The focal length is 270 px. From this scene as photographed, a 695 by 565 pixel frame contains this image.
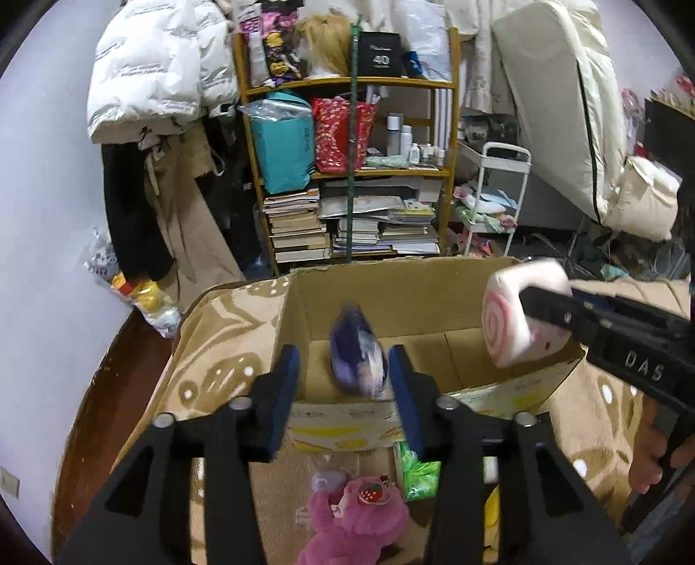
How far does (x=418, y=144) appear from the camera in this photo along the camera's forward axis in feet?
2.986

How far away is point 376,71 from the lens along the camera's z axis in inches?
24.81

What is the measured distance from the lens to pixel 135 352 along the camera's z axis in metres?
0.835

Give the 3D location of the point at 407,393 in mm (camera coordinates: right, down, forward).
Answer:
(21, 36, 81)

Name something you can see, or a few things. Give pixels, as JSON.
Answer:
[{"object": "bookshelf", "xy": [348, 174]}, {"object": "purple-haired doll", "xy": [359, 357]}]

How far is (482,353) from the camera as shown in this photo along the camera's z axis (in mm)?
283

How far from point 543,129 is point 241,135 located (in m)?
1.093

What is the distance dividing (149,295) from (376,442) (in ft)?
2.954

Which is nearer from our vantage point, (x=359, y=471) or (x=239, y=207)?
(x=359, y=471)

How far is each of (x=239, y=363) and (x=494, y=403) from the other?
0.926 feet

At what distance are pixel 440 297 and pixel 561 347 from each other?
0.515 feet

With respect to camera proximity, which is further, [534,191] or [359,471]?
[534,191]

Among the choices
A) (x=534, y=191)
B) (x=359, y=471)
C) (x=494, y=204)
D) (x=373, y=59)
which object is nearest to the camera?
(x=359, y=471)

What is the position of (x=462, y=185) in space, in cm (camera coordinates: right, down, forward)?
(45.3, -37.3, 90.3)

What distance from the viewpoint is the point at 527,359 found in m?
0.141

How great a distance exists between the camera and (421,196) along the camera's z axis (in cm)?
97.1

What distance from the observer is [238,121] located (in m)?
0.810

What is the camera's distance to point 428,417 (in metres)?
0.070
